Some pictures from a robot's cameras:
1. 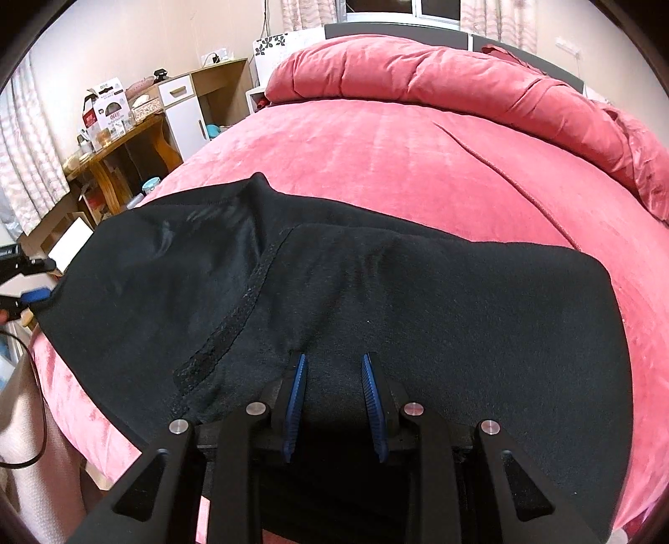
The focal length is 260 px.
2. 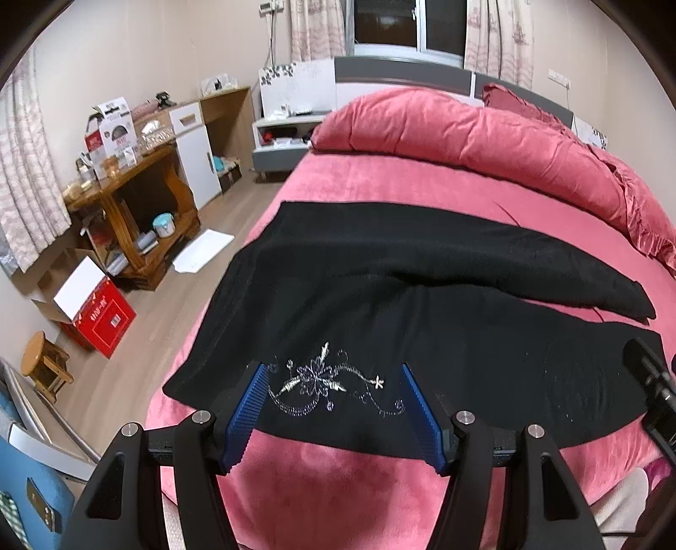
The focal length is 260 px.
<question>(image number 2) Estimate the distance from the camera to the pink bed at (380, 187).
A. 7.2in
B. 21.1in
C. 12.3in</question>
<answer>B</answer>
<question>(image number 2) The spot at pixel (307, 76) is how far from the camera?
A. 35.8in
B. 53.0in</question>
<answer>B</answer>
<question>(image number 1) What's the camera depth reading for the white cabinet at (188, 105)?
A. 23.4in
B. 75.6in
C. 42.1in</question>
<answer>C</answer>
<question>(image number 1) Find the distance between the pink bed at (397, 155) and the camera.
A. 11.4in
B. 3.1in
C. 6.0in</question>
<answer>A</answer>
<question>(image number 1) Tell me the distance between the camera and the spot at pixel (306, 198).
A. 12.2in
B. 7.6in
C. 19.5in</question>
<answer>B</answer>
